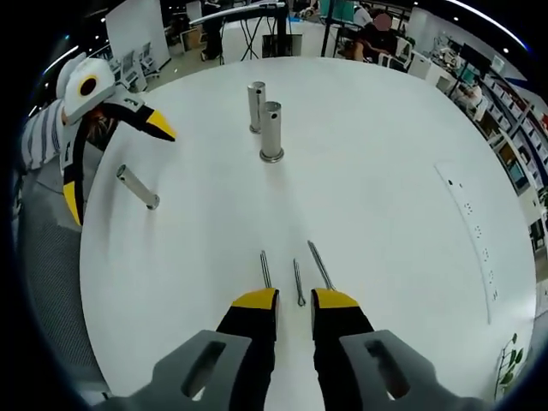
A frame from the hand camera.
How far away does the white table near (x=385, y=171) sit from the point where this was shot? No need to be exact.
approximately 19 cm

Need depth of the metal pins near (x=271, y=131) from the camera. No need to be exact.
approximately 15 cm

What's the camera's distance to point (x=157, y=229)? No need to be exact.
approximately 15 cm

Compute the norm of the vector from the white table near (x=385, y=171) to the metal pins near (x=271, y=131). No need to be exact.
approximately 14 cm

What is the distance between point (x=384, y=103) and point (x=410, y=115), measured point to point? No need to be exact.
approximately 6 cm

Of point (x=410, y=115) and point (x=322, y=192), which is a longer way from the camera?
point (x=410, y=115)

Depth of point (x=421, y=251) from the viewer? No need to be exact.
approximately 15 cm

